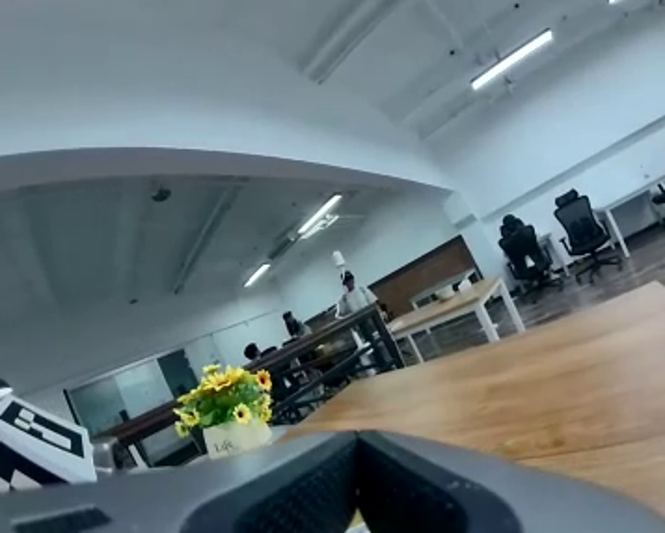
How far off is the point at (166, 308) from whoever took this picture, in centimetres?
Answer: Roughly 575.0cm from the viewpoint.
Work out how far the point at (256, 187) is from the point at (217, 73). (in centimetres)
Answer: Roughly 256.3cm.
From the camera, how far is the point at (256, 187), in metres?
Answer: Approximately 4.408m.
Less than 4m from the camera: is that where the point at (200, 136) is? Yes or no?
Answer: Yes
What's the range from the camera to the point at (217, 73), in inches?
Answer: Roughly 73.8in.
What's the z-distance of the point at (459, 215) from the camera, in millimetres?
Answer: The point at (459, 215) sits about 4688mm away.
